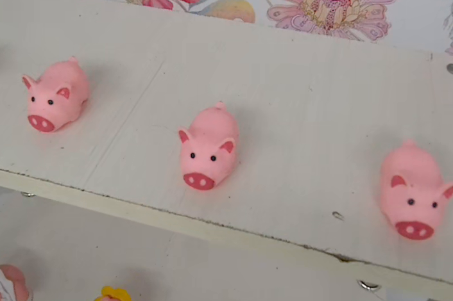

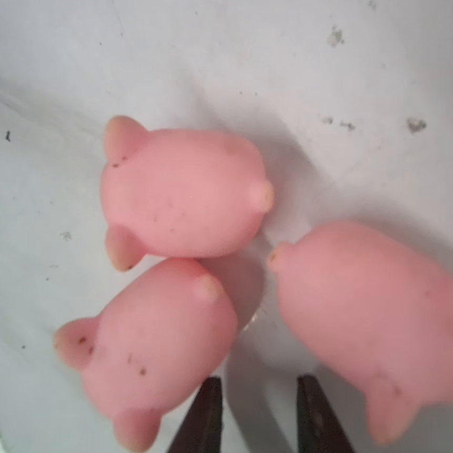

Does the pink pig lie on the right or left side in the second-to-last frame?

right

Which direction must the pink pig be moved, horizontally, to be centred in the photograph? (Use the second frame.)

right

